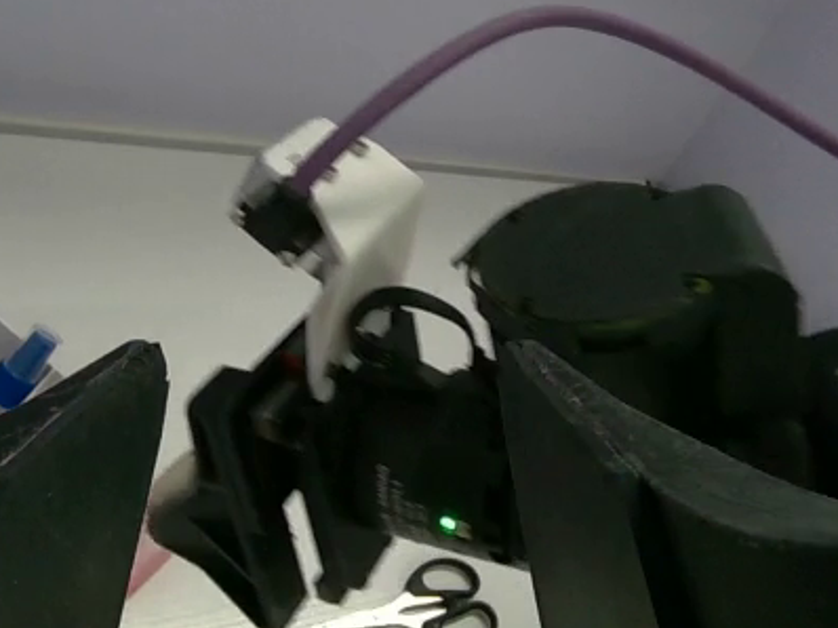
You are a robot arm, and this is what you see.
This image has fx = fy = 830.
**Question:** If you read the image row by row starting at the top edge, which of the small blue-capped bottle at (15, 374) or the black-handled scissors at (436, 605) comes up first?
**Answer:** the small blue-capped bottle

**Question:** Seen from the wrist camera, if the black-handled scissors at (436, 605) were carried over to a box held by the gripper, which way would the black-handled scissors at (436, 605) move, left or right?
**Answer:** left

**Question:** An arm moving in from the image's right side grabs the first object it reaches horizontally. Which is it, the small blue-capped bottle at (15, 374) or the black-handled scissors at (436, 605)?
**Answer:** the black-handled scissors

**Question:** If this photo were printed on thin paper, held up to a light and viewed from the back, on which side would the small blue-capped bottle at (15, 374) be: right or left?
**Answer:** right

